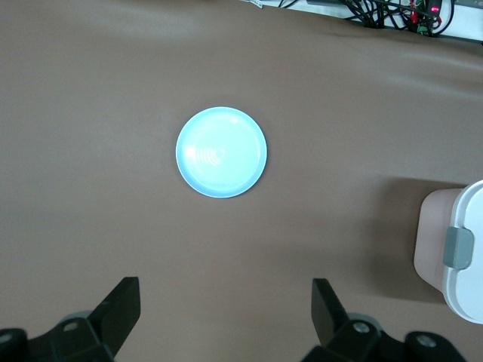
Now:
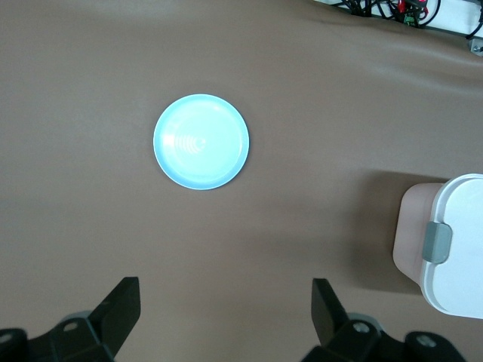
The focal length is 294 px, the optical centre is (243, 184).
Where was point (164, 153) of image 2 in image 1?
[186, 163]
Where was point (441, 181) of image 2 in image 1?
[461, 186]
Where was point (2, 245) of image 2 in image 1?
[37, 251]
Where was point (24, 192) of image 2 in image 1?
[57, 202]
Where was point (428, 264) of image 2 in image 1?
[450, 270]
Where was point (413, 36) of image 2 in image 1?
[427, 45]
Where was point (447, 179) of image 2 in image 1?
[466, 185]
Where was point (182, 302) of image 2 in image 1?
[203, 308]
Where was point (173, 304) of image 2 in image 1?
[194, 310]
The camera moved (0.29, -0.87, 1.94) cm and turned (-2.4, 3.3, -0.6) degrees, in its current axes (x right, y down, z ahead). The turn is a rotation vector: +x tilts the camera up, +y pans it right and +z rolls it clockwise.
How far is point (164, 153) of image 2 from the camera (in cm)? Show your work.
Same point in image 1: (186, 163)
Lens distortion: small
Corrected for the turn = (186, 163) rotated by (2.4, -3.3, 0.6) degrees = (168, 150)
Disparity in x = 168 - 164 = 4 px, too small to triangulate
Estimated depth ~ 57.4 cm
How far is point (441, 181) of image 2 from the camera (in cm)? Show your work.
Same point in image 1: (461, 186)
Lens distortion: small
Corrected for the turn = (461, 186) rotated by (2.4, -3.3, 0.6) degrees = (436, 176)
Disparity in x = 436 - 441 = -5 px, too small to triangulate
Estimated depth ~ 62.0 cm
